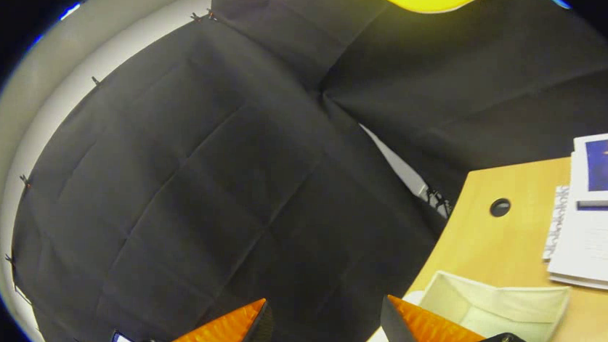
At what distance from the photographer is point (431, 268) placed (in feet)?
1.490

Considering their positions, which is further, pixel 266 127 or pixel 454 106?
pixel 266 127

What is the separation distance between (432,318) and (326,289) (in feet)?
2.619

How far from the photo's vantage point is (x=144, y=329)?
576 mm

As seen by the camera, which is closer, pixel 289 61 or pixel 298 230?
pixel 298 230

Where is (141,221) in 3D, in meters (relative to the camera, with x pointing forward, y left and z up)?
(0.695, 0.590, -0.174)

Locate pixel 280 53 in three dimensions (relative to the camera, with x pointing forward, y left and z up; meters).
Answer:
(0.900, 0.111, 0.580)

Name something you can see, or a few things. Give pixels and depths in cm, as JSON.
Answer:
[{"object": "wooden table", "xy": [506, 245], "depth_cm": 32.6}]

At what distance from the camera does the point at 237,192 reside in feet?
2.613

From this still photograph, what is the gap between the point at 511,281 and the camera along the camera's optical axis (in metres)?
0.253

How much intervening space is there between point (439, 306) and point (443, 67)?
1.967ft

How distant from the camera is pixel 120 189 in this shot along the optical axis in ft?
2.296

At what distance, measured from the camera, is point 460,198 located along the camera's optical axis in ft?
1.916

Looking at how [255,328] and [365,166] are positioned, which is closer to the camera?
[255,328]

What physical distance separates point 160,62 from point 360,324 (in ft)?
5.213

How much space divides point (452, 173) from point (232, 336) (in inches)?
34.80

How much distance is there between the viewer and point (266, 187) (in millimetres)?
822

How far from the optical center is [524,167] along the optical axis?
0.442 metres
